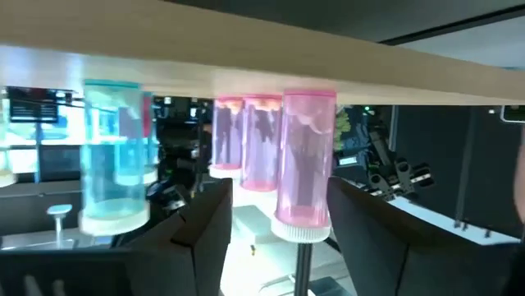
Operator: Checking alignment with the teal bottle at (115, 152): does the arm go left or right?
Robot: Left
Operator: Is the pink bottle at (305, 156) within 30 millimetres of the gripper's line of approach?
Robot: Yes
